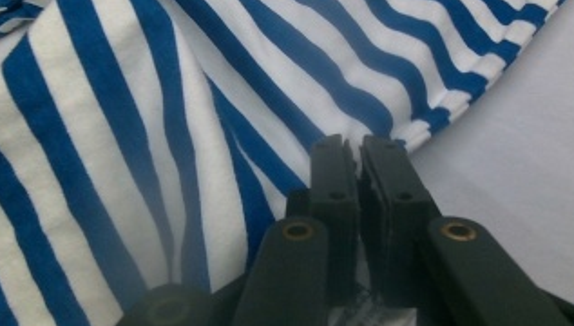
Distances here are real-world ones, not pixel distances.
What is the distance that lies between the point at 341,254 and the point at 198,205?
0.136 ft

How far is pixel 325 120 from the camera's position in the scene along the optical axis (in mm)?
118

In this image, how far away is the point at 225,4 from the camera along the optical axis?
5.80 inches

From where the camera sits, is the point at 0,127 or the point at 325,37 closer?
the point at 0,127

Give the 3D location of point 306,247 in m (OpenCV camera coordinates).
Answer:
(0.003, 0.014, 0.065)

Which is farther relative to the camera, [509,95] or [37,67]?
[509,95]

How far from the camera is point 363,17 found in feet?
0.45

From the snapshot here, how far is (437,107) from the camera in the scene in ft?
0.36

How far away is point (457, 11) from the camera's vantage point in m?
0.13

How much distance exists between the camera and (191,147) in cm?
10.3

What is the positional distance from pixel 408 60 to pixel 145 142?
0.265ft

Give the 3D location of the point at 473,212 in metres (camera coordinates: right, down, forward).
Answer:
(0.056, 0.015, 0.114)

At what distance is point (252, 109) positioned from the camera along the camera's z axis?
129mm

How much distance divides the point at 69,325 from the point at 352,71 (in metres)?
0.10

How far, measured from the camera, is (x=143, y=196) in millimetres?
106

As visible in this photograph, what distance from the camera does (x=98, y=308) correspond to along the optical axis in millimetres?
105

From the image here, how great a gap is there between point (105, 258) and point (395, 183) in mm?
77

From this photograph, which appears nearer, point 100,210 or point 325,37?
point 100,210

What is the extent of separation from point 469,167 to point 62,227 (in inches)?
4.60

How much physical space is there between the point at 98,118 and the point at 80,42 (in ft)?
0.07

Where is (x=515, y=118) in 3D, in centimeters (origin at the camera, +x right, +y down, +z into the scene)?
(7.5, -1.4, 12.2)
